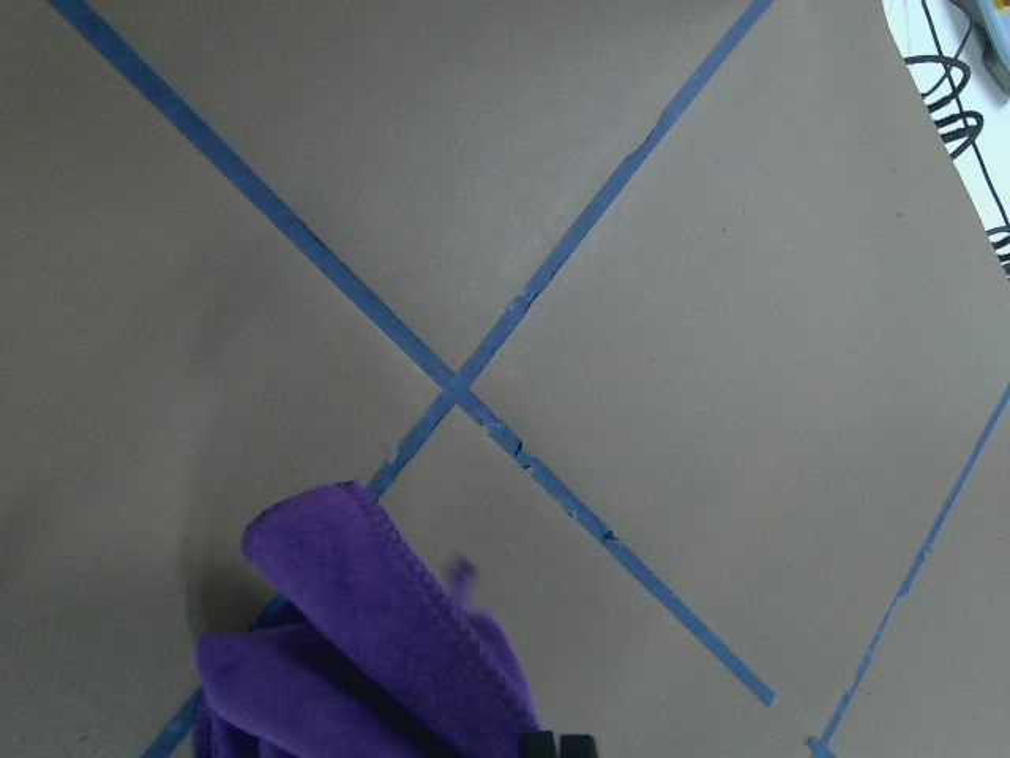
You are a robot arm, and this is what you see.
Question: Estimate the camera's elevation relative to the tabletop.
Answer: The camera is at 31.9 centimeters.

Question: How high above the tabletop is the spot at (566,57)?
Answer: Its height is 0.0 centimeters.

